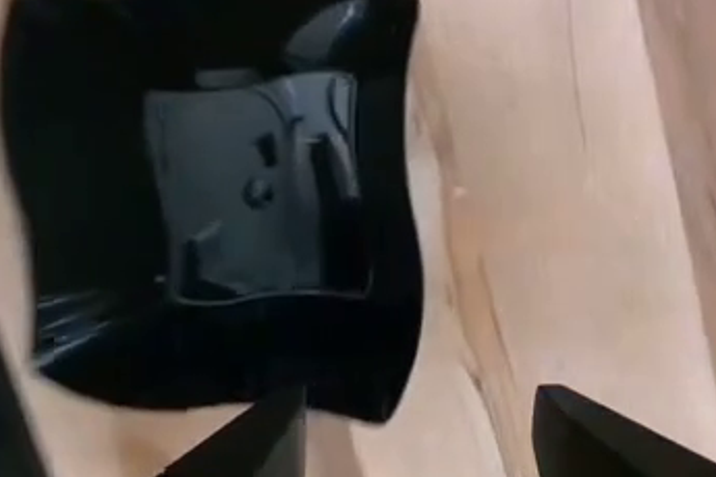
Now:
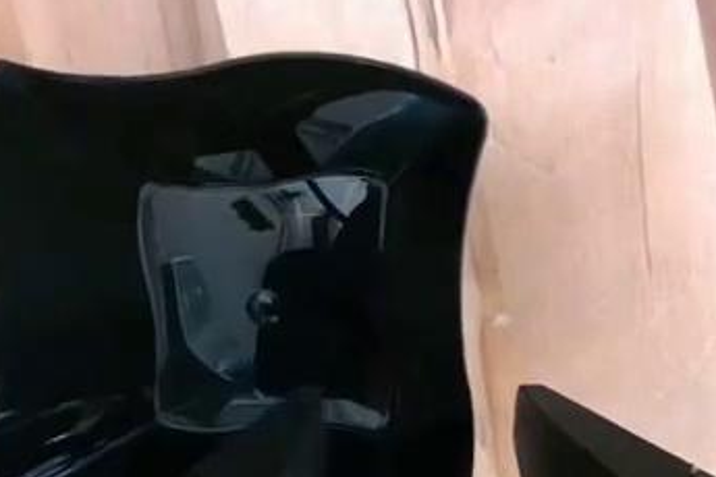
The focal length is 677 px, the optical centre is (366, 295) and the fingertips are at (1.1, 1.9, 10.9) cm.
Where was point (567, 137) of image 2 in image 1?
[509, 29]
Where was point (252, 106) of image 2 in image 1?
[234, 12]
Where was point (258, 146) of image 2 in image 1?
[241, 49]
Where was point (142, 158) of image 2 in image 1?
[145, 66]
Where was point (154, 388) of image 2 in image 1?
[168, 276]
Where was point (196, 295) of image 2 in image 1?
[198, 190]
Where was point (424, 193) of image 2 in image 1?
[376, 83]
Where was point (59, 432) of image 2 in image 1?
[91, 309]
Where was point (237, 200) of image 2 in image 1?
[226, 100]
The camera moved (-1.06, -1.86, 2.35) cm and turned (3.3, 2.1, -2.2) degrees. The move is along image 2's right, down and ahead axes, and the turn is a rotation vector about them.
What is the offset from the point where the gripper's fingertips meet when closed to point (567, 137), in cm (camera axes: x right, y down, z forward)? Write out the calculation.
Same point in image 1: (509, 29)
Lens distortion: small
Without the rotation = (509, 29) rotated by (-3.3, -2.1, 2.2) degrees = (490, 80)
Shift in x = 490 - 567 = -77 px
Pixels from centre = 490 - 366 = 124 px
Depth = (focal length * move right - pixels from centre * move ahead) / shift = (677 * (-1.06) - 124 * 2.35) / (-77) = (-717.62 - 291.4) / (-77) = -1009.02 / (-77) = 13.1 cm
Right of the camera = (x - centre x) * depth / focal length = (567 - 366) * 13.1 / 677 = 3.9 cm
Down from the camera = (y - centre y) * depth / focal length = (137 - 295) * 13.1 / 677 = -3.1 cm
Offset = (right, down, depth) - fingertips = (3.9, -3.1, 13.1) - (1.1, 1.9, 10.9) = (2.8, -5.0, 2.2) cm
If I closed now, would that point be between the fingertips? no
